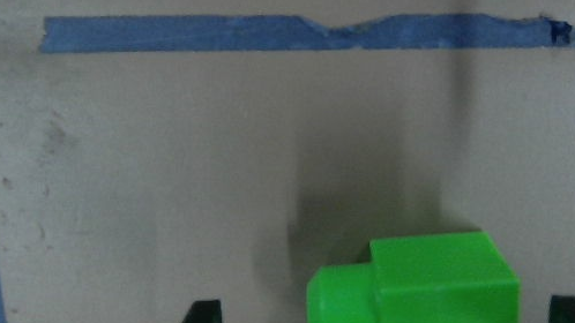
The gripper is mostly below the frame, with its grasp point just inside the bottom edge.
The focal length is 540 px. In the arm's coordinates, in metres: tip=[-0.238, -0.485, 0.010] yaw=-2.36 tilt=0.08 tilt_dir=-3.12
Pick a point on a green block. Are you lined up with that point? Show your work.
Green block: pixel (418, 320)
Where the gripper would land: (382, 310)
Offset right in the picture ≈ 0.008 m
Offset up in the picture ≈ 0.006 m
Picture right, in the arm's axes = (cos(yaw), sin(yaw)) = (cos(-2.36), sin(-2.36)) = (-0.710, -0.704)
Picture up, in the arm's axes = (-sin(yaw), cos(yaw)) = (0.704, -0.710)
Move = offset right · picture right + offset up · picture up = 0.008 · (-0.710, -0.704) + 0.006 · (0.704, -0.710) = (-0.001, -0.010) m
Goal = tip + move = (-0.238, -0.485) + (-0.001, -0.010) = (-0.239, -0.495) m
Distance to move = √((-0.001)² + (-0.010)²) = 0.010 m
Lined up (within 0.02 m)? 0.010 < 0.02, so yes
